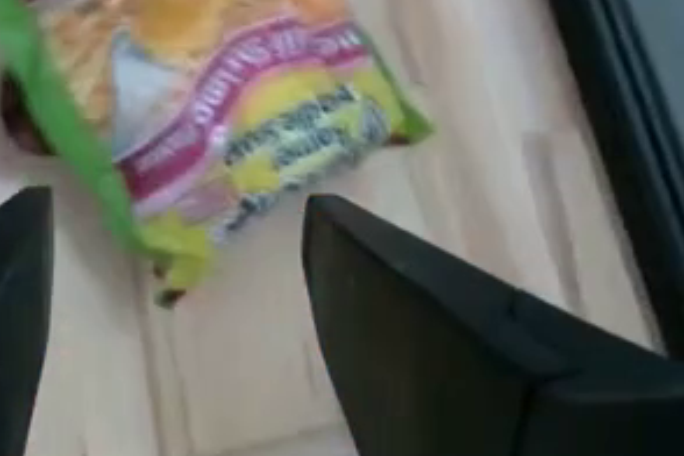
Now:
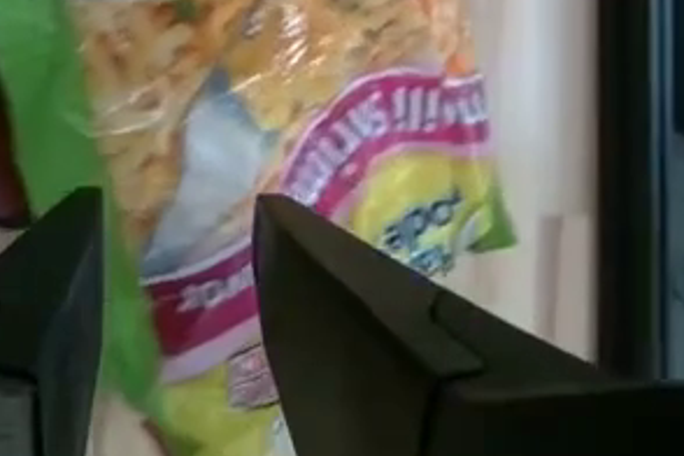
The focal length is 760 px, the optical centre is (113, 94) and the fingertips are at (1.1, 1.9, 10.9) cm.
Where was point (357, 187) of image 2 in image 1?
[251, 93]
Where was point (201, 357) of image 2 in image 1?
[158, 199]
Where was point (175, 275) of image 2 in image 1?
[130, 151]
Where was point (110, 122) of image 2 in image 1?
[68, 74]
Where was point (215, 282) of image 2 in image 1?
[154, 150]
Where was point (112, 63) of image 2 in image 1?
[62, 43]
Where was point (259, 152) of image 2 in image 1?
[166, 77]
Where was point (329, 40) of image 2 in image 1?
[205, 9]
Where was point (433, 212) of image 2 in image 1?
[322, 105]
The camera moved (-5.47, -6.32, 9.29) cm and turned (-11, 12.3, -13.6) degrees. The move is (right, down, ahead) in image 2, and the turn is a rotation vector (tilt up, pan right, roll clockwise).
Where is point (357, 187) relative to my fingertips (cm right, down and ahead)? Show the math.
Same point in image 1: (251, 93)
Lens distortion: small
Corrected for the turn = (251, 93) rotated by (11, -12.3, 13.6) degrees = (102, -39)
Disparity in x = 102 - 357 = -255 px
Pixels from centre = 102 - 113 = -11 px
Depth = (focal length × move right - pixels from centre × move ahead) / disparity = (760 × (-5.47) - (-11) × 9.29) / (-255) = (-4157.2 - (-102.19)) / (-255) = -4055.01 / (-255) = 15.9 cm
Right of the camera = (x - centre x) × depth / focal length = (357 - 113) × 15.9 / 760 = 5.1 cm
Down from the camera = (y - centre y) × depth / focal length = (187 - 94) × 15.9 / 760 = 1.9 cm
From the fingertips = (right, down, depth) - fingertips = (5.1, 1.9, 15.9) - (1.1, 1.9, 10.9) = (4.0, 0.0, 5.0) cm
Between the fingers? no
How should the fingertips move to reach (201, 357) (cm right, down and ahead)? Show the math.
Same point in image 1: (158, 199)
Lens distortion: small
Corrected for the turn = (158, 199) rotated by (11, -12.3, 13.6) degrees = (-14, 42)
Disparity in y = 42 - 357 = -315 px
Pixels from centre = 42 - 94 = -52 px
Depth = (focal length × move down - pixels from centre × move ahead) / disparity = (760 × (-6.32) - (-52) × 9.29) / (-315) = (-4803.2 - (-483.08)) / (-315) = -4320.12 / (-315) = 13.7 cm
Right of the camera = (x - centre x) × depth / focal length = (201 - 113) × 13.7 / 760 = 1.6 cm
Down from the camera = (y - centre y) × depth / focal length = (357 - 94) × 13.7 / 760 = 4.7 cm
From the fingertips = (right, down, depth) - fingertips = (1.6, 4.7, 13.7) - (1.1, 1.9, 10.9) = (0.5, 2.8, 2.8) cm
Between the fingers? no
